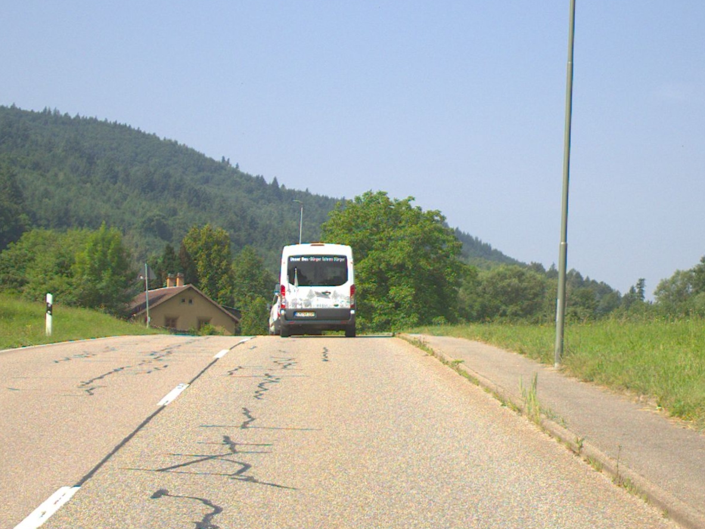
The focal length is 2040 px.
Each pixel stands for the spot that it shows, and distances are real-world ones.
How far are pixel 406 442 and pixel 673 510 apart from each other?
5292mm

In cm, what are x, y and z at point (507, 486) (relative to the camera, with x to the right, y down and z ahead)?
(108, 153, 1419)

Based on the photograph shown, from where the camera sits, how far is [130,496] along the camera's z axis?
43.3 ft

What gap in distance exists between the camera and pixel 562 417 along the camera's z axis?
19.5 meters

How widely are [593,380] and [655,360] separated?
42.0 inches

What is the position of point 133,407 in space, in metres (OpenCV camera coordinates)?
(-2.27, 1.48, 21.18)

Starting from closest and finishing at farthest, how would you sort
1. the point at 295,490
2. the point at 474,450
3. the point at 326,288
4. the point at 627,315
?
the point at 295,490, the point at 474,450, the point at 627,315, the point at 326,288

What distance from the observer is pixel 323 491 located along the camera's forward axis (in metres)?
13.7

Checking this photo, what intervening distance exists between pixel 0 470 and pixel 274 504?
2.70m

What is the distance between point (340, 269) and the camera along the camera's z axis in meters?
52.9

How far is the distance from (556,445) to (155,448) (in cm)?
342

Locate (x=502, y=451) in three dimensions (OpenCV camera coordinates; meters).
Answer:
(1.25, 1.54, 17.00)

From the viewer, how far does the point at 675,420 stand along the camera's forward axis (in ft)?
64.7

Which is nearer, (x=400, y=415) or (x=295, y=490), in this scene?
(x=295, y=490)

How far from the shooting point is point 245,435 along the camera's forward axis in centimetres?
1806

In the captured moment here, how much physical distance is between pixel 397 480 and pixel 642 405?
7.61 meters

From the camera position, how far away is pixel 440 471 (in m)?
15.3

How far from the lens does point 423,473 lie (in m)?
15.0

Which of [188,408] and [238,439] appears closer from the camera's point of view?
[238,439]

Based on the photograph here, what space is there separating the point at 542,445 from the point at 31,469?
4673mm

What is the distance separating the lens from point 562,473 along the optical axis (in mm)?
15095

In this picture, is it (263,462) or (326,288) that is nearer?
(263,462)

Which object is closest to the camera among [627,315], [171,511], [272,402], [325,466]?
[171,511]
